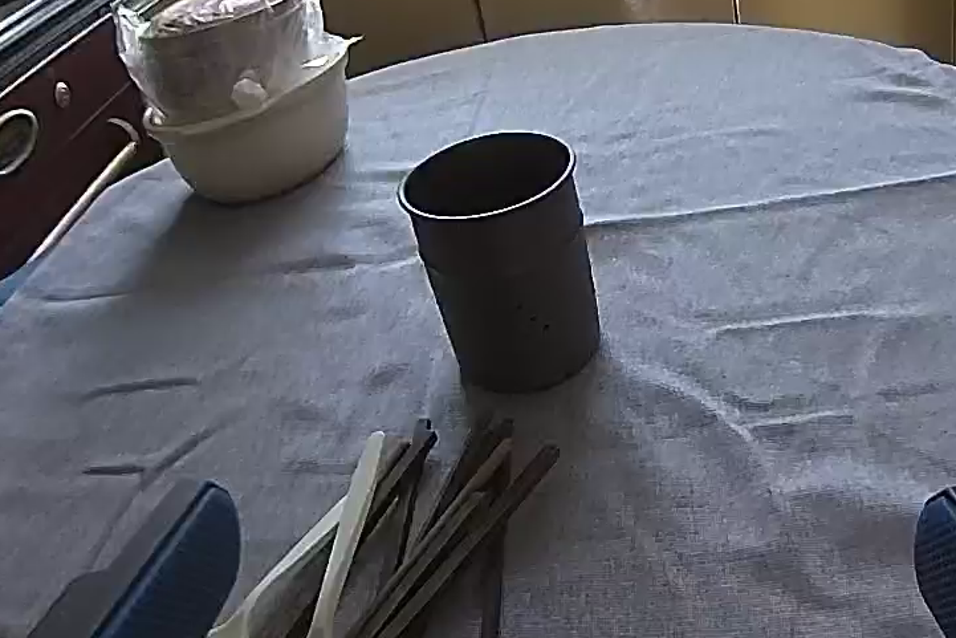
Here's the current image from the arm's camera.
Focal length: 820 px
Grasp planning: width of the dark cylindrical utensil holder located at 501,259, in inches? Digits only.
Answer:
3.0
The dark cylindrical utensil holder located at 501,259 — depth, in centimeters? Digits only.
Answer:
35.0
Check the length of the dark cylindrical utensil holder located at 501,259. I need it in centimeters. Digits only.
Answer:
12.8
